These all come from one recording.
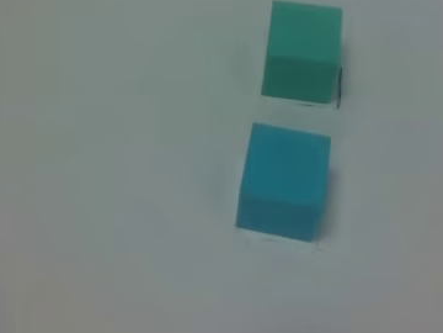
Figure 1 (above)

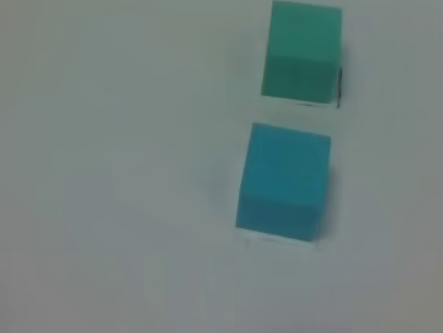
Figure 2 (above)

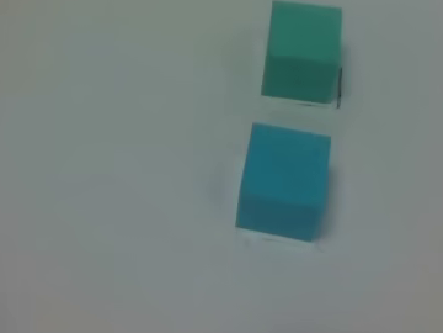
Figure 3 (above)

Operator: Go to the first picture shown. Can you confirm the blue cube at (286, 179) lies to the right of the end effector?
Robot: yep
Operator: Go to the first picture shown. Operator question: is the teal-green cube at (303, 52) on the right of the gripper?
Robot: yep
